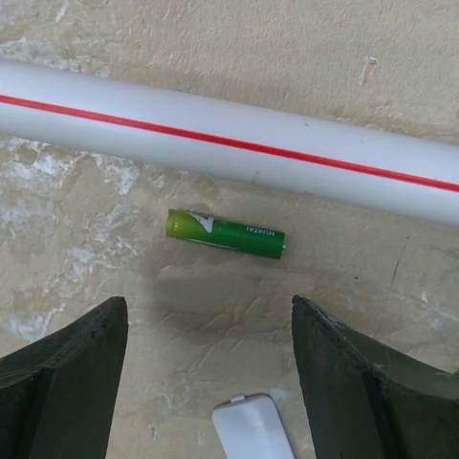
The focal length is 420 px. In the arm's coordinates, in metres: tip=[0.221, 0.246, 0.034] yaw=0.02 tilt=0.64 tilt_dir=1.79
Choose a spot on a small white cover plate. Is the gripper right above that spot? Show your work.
Small white cover plate: pixel (251, 426)
Spot straight below the gripper: (215, 294)
Gap right in the image ≈ 0.015 m
Gap up in the image ≈ -0.059 m
Image right, in the arm's axes = (cos(yaw), sin(yaw)) = (cos(0.02), sin(0.02)) = (1.000, 0.020)
Image up, in the arm's axes = (-sin(yaw), cos(yaw)) = (-0.020, 1.000)
Move = gap right * image right + gap up * image up = 0.015 * (1.000, 0.020) + (-0.059) * (-0.020, 1.000) = (0.016, -0.059) m
Goal = tip + move = (0.221, 0.246) + (0.016, -0.059) = (0.237, 0.187) m
Distance to move = sqrt(0.016^2 + (-0.059)^2) = 0.061 m
Lined up (within 0.02 m)? 0.061 >= 0.02, so no
